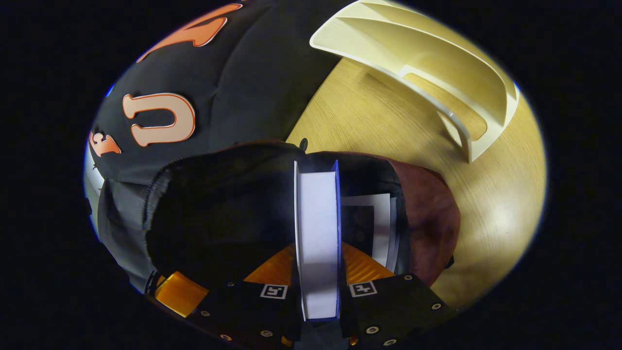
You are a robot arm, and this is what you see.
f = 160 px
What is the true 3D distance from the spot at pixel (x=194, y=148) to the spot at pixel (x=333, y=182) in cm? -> 61.3 centimetres
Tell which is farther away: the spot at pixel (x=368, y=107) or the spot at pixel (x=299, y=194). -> the spot at pixel (x=368, y=107)
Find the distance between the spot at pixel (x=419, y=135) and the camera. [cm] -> 19.7 centimetres
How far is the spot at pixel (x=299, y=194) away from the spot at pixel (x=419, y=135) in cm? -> 21.3 centimetres
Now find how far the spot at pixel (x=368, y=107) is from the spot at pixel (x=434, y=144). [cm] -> 16.9 centimetres
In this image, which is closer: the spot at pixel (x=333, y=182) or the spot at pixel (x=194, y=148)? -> the spot at pixel (x=333, y=182)
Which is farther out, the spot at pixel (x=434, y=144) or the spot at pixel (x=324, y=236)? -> the spot at pixel (x=434, y=144)
